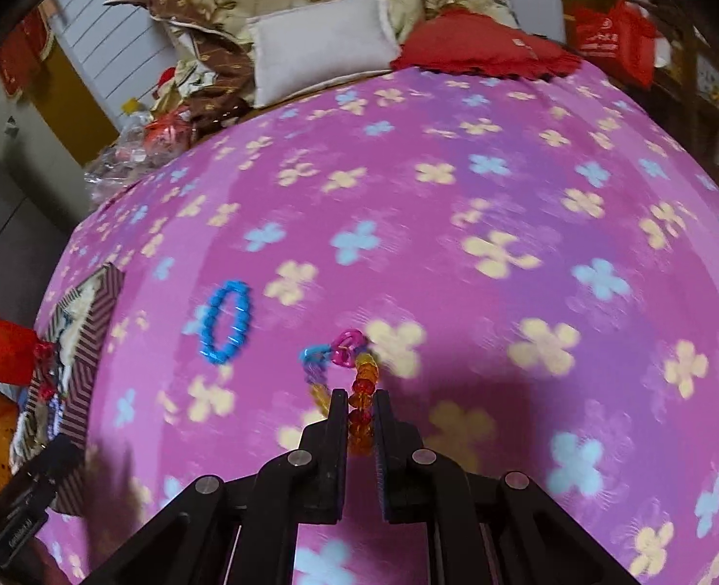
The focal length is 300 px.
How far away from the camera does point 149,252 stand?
1.118ft

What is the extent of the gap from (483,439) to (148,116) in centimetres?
117.7

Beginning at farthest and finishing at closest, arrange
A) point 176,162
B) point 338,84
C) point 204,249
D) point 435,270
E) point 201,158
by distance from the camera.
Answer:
point 338,84 > point 176,162 > point 201,158 > point 204,249 > point 435,270

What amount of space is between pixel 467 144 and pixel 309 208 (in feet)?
0.593

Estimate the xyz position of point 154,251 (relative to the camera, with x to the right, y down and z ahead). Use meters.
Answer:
(-0.276, -0.063, 0.336)

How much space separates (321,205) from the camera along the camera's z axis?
0.273 m

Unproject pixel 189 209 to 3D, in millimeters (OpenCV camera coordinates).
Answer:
(-239, -123, 365)

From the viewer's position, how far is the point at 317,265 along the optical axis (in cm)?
22.9

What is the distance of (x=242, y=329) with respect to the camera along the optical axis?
0.682ft

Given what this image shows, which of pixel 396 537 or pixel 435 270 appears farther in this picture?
pixel 435 270

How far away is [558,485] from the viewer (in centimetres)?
10.3

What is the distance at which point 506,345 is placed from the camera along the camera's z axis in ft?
0.509

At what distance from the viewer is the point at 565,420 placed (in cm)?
12.1

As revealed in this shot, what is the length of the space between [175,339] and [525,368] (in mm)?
272

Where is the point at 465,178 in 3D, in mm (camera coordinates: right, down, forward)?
(96, -105, 245)

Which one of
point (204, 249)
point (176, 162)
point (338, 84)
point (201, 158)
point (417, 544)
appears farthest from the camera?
point (338, 84)

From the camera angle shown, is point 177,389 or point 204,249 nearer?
point 177,389

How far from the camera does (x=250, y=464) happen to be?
6.02 inches

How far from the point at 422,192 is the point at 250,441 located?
233 mm

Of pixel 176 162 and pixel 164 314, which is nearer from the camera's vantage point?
pixel 164 314

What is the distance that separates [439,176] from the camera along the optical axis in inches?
10.03

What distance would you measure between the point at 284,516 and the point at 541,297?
7.16 inches

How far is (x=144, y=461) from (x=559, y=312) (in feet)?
1.073
